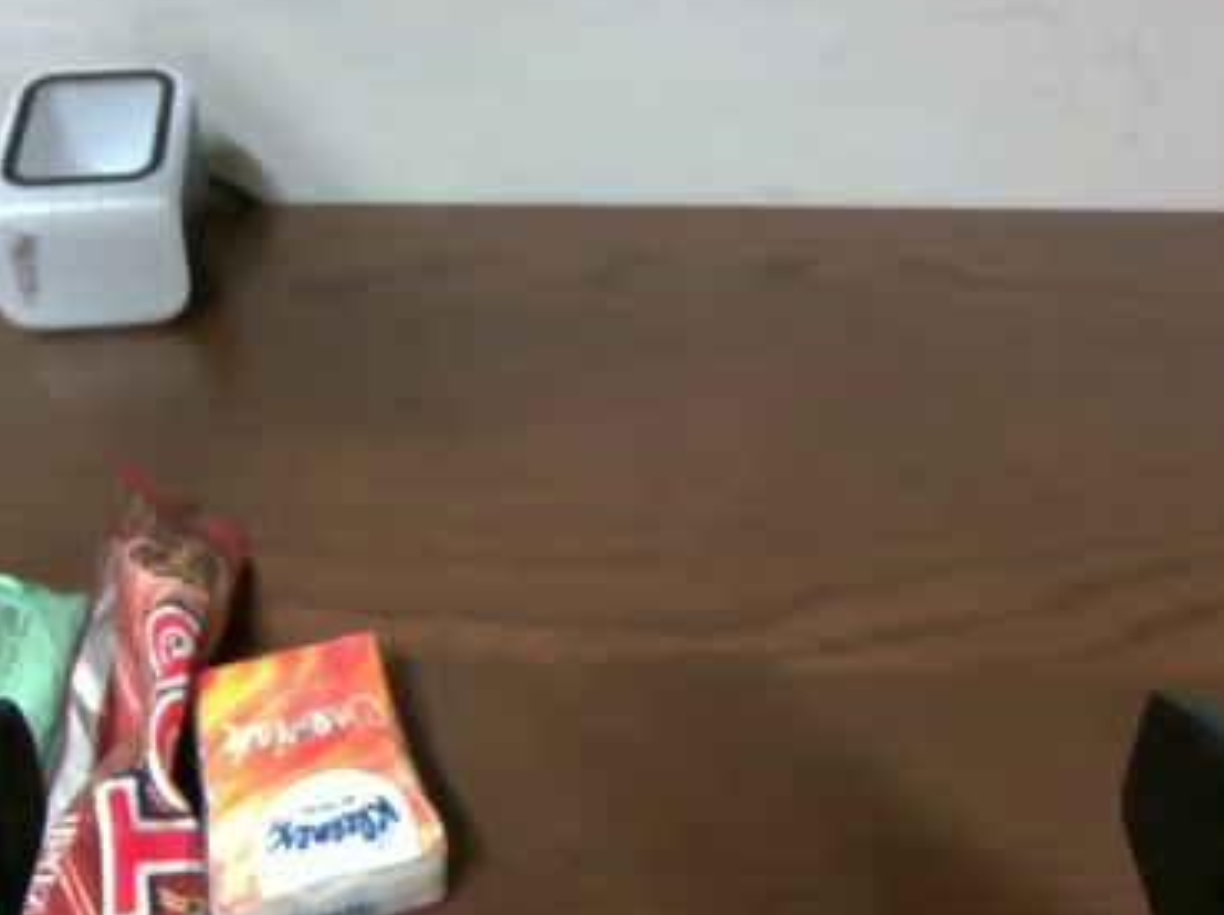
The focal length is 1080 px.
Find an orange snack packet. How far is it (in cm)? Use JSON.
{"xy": [326, 840], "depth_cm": 23.8}
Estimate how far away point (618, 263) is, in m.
0.539
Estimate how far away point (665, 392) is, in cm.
44.0
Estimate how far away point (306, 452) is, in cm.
41.0
